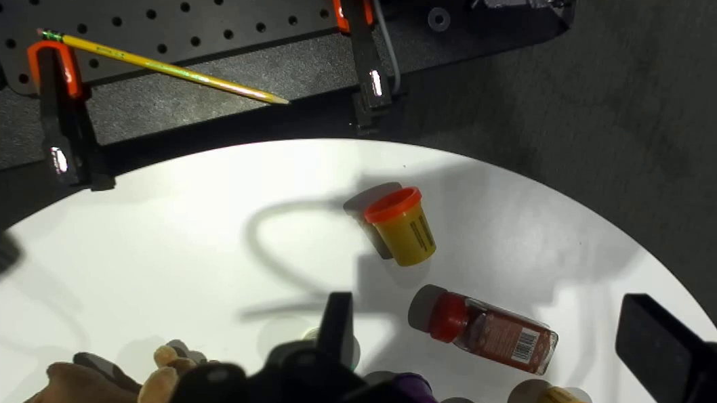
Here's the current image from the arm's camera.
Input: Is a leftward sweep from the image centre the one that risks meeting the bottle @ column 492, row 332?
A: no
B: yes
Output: A
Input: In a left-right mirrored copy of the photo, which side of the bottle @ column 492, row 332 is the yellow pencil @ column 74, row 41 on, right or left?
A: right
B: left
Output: A
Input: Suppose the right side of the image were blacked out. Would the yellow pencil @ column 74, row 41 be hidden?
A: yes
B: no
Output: B
